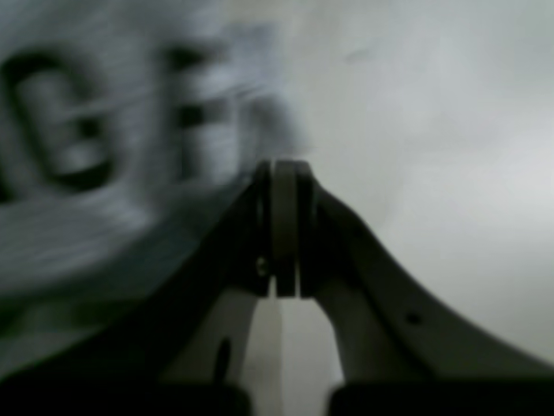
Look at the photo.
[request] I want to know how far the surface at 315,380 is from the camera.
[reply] 129 mm.
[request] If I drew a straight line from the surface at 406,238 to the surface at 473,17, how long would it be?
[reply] 97 mm.
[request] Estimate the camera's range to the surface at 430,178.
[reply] 129 mm.
